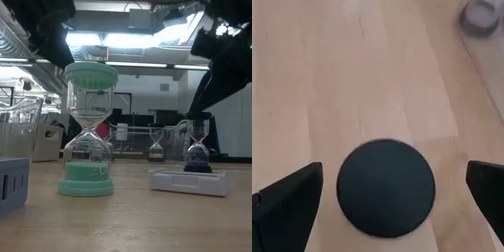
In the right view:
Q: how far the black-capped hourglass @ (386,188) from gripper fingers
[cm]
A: Roughly 1 cm.
